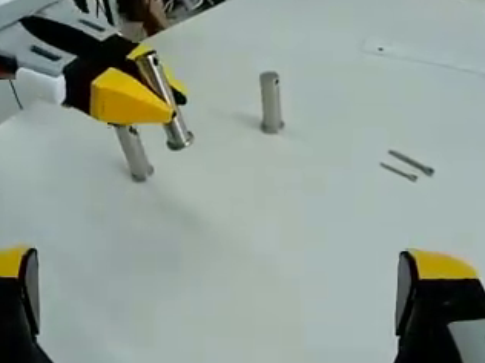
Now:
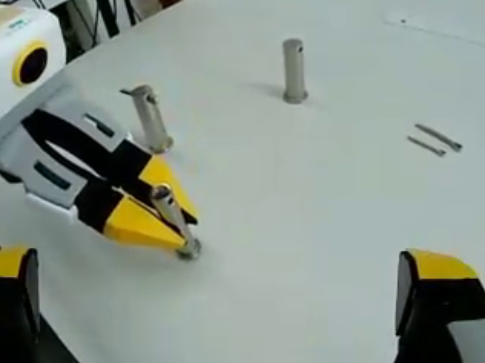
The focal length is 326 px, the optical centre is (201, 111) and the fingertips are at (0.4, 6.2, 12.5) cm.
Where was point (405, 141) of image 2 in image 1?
[378, 168]
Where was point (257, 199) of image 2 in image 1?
[237, 225]
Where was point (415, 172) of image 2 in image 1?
[390, 197]
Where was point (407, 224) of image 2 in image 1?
[385, 241]
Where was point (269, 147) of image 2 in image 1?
[247, 176]
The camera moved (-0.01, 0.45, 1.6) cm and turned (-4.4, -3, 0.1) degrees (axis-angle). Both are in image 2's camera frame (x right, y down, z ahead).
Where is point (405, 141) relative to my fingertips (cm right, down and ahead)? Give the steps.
In image 1: (378, 168)
Lens distortion: too large to triangulate
Estimated depth ≈ 24.8 cm
Right of the camera ≈ 18.1 cm
Down from the camera ≈ 2.7 cm
From the fingertips = (right, down, depth) - fingertips = (18.1, 2.7, 24.8) - (0.4, 6.2, 12.5) = (17.7, -3.5, 12.3) cm
Between the fingers? no
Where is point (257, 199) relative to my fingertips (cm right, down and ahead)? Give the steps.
In image 1: (237, 225)
Lens distortion: small
Without the rotation = (237, 225) rotated by (4.4, 3, -0.1) degrees = (254, 198)
Parallax in x = 254 - 257 = -3 px, too small to triangulate
Estimated depth ≈ 23.9 cm
Right of the camera ≈ 4.2 cm
Down from the camera ≈ 6.7 cm
From the fingertips = (right, down, depth) - fingertips = (4.2, 6.7, 23.9) - (0.4, 6.2, 12.5) = (3.8, 0.5, 11.4) cm
Between the fingers? no
